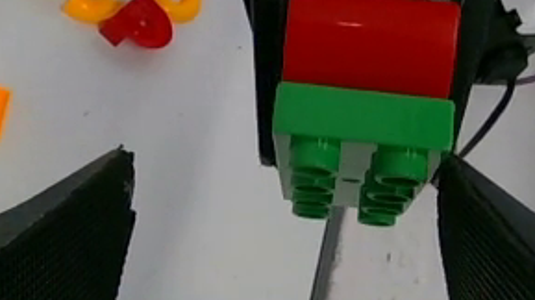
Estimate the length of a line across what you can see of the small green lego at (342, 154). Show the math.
True size: about 2.9 cm
Endpoints: (277, 147), (435, 165)
Size in the image = sqrt((435 - 277)^2 + (165 - 147)^2) = 159 px
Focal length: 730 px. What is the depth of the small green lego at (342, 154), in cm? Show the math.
Distance = focal length * true size / size in the image = 730 * 2.9 / 159 = 13.3 cm
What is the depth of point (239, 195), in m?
0.51
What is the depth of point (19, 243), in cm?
9.4
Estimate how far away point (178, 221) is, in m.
0.47
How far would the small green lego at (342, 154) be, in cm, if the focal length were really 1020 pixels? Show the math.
Distance = focal length * true size / size in the image = 1020 * 2.9 / 159 = 18.6 cm
